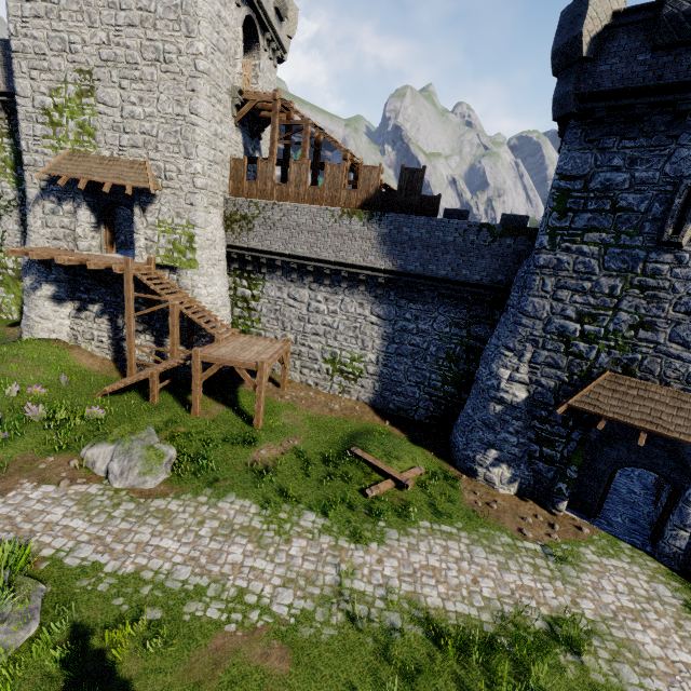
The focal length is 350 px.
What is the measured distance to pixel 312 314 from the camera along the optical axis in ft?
63.6

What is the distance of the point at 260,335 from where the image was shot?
20984 mm

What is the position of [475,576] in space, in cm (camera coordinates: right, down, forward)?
(382, 678, 1016)

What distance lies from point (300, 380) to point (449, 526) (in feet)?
37.6

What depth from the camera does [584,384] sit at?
1209cm

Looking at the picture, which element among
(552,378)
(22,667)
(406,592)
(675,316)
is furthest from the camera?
(552,378)

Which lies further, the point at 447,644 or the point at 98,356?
the point at 98,356

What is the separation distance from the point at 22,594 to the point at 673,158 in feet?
65.4

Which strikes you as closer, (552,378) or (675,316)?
(675,316)

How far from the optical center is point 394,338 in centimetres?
1791

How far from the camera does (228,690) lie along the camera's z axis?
6.86 metres

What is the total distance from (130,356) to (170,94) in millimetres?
12777

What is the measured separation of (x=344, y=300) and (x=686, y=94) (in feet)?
45.4

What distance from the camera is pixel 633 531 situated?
1292cm

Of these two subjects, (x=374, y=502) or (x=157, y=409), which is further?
(x=157, y=409)

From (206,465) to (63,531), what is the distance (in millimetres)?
4391

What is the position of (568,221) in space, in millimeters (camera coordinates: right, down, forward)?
(7789, -4319, 12070)

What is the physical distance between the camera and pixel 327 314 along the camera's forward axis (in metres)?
19.0

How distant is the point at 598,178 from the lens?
37.5 feet

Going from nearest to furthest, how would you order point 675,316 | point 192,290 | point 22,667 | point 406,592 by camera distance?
point 22,667
point 406,592
point 675,316
point 192,290

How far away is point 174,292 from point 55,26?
12.9 metres

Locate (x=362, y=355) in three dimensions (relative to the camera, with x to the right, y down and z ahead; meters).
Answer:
(0.91, 0.56, 18.78)

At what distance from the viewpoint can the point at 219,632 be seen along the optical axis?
7.83 m
